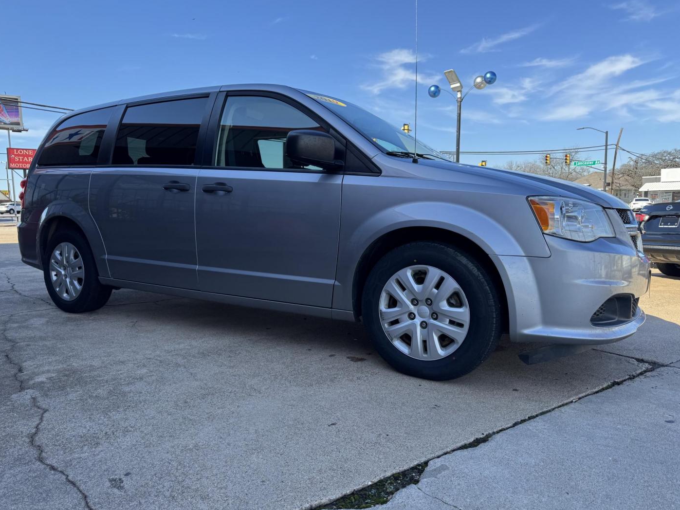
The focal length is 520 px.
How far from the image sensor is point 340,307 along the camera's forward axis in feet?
10.6

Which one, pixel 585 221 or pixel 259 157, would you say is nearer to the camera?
pixel 585 221

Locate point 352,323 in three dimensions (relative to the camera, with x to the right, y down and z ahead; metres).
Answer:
(0.11, 0.59, 4.53)

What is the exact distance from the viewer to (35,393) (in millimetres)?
2739

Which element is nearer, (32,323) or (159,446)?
(159,446)

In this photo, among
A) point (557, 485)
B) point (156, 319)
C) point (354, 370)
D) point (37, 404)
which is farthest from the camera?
point (156, 319)

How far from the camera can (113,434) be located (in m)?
2.28

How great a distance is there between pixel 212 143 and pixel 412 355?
81.0 inches

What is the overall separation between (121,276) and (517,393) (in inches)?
123

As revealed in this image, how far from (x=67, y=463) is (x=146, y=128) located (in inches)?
112

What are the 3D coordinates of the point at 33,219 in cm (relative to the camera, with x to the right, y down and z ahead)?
(-287, -33, 490)

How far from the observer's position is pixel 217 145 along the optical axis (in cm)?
374

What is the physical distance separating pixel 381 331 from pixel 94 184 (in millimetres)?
2800

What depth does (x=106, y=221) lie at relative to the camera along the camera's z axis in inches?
168

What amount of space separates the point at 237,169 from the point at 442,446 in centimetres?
228

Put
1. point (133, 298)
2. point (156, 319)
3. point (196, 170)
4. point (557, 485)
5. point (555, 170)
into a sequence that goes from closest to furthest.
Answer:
point (557, 485), point (196, 170), point (156, 319), point (133, 298), point (555, 170)

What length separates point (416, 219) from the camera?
2927 mm

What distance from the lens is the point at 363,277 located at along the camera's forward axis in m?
3.26

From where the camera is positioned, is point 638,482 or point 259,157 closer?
point 638,482

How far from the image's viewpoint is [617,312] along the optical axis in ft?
9.43

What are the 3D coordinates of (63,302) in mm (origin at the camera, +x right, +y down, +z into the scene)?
(-2445, 419, 4630)

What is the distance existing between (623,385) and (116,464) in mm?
2669

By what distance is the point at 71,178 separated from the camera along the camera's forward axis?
4562mm
